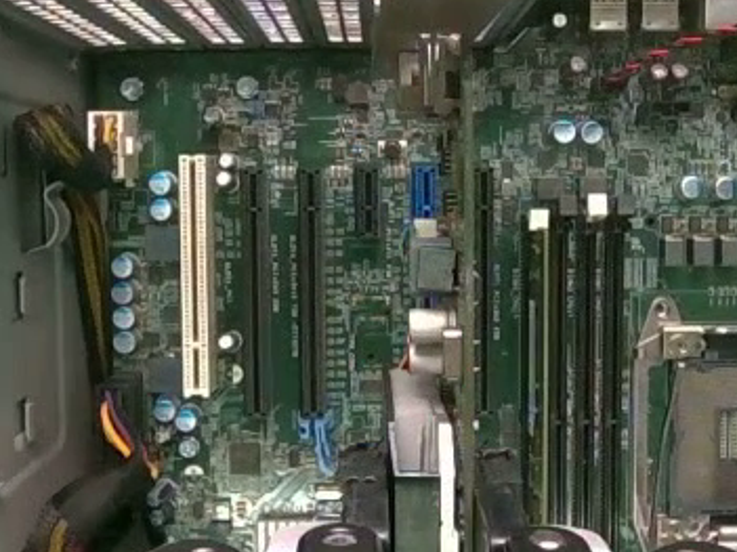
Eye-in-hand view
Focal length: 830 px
The range from the camera to the spot at (139,225) is 30.1 cm.
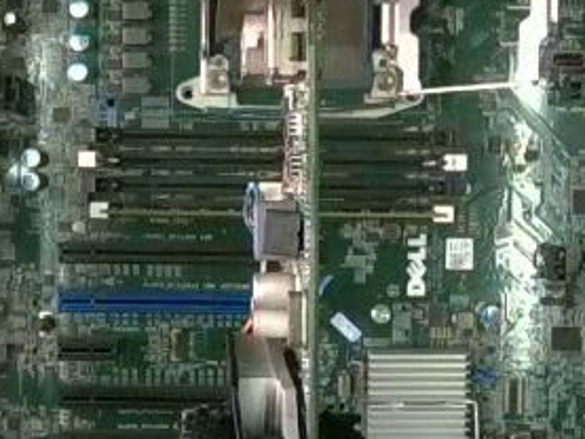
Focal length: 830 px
The range from the camera to the spot at (68,429) is 34.9 cm.
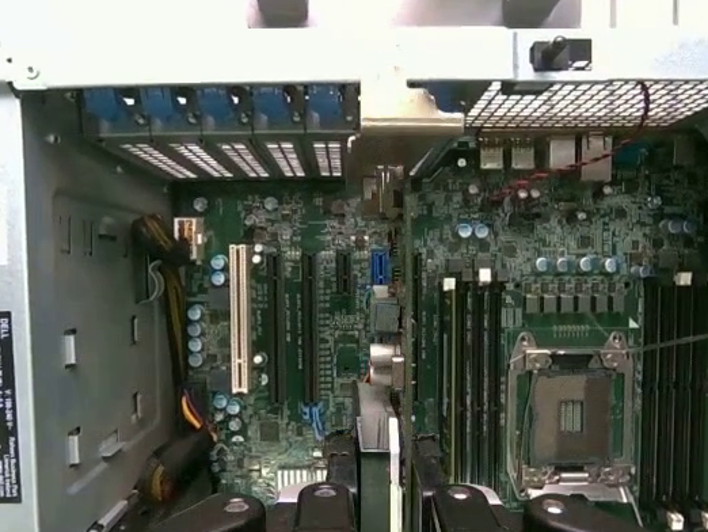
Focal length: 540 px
The range from the camera to the spot at (494,407) is 31.5 cm.
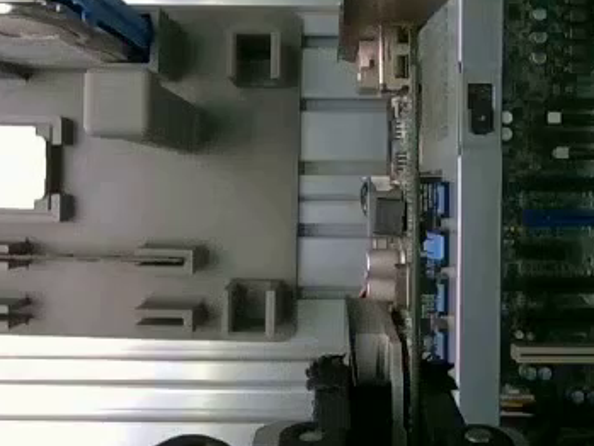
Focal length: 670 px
The range from the camera to the spot at (293,131) is 39.4 cm.
